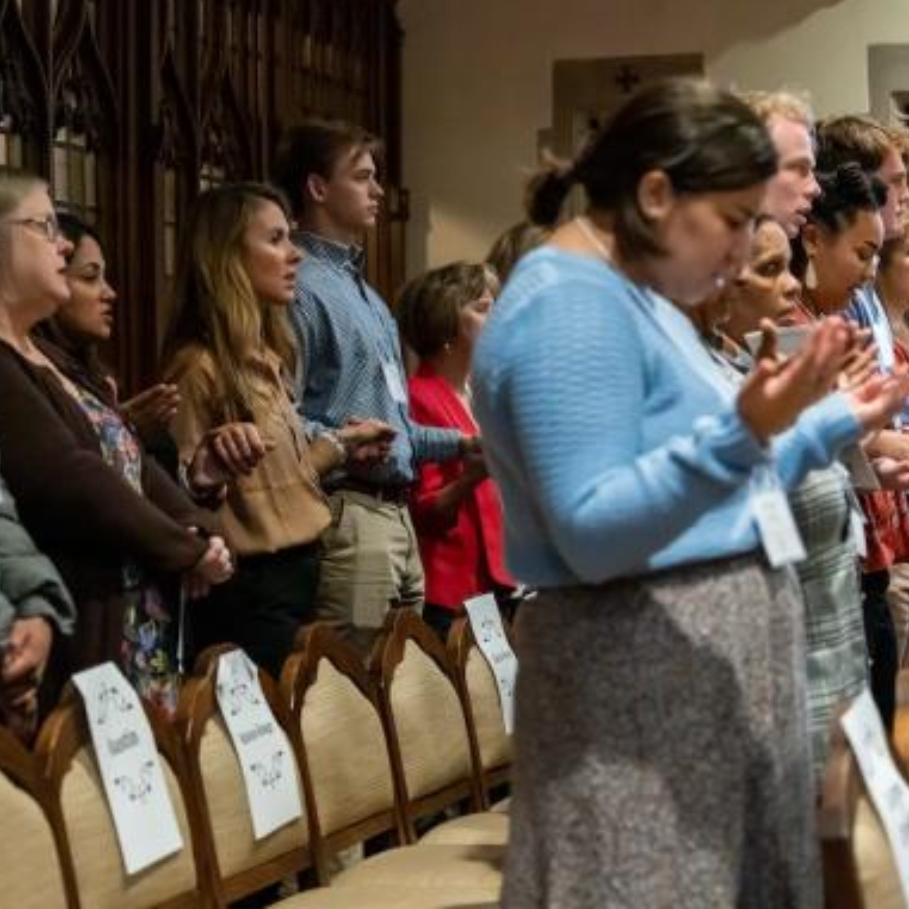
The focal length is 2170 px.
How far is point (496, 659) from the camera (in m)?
3.908
